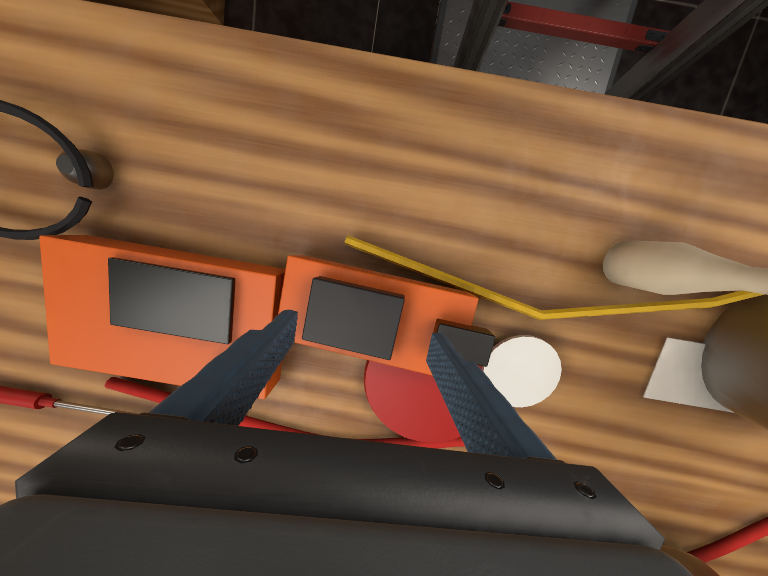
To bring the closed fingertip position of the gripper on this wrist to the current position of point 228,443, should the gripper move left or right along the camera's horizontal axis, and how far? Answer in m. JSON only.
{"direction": "left", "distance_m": 0.021}

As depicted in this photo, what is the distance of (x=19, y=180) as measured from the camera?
34.5 centimetres

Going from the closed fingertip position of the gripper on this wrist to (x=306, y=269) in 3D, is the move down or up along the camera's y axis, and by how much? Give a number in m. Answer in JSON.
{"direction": "up", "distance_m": 0.057}

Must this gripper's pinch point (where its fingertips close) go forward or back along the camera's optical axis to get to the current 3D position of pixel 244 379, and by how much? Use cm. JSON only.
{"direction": "back", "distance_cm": 9.3}

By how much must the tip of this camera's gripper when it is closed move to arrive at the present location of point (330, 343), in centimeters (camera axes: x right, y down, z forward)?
(-4.3, 2.3, 9.2)

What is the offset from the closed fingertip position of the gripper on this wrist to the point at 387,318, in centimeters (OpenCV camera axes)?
(1.8, -0.4, 8.4)

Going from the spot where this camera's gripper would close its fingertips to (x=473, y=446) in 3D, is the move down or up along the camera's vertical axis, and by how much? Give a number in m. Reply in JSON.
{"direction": "down", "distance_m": 0.032}

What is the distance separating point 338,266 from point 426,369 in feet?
0.508

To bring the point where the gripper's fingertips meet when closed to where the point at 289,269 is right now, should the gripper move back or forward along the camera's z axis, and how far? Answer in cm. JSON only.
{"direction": "forward", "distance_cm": 10.9}

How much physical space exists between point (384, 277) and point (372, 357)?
0.094 metres

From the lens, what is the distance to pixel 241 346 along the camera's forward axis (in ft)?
0.428

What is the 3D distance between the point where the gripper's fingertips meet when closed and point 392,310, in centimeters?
8.6

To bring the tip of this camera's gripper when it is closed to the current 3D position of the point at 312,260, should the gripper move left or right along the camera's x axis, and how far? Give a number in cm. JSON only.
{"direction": "left", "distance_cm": 6.6}

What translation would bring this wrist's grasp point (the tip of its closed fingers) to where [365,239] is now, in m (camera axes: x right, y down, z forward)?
(-0.009, -0.098, 0.145)

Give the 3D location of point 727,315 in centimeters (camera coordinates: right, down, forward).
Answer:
(43.8, 3.5, 35.0)

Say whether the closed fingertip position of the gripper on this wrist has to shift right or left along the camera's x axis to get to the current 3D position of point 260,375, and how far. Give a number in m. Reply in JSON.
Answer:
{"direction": "left", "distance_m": 0.045}

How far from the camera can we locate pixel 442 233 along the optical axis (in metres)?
0.346

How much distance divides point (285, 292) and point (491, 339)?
0.232 meters

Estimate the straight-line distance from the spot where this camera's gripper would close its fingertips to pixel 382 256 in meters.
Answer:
0.144

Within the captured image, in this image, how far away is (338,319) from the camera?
0.959ft
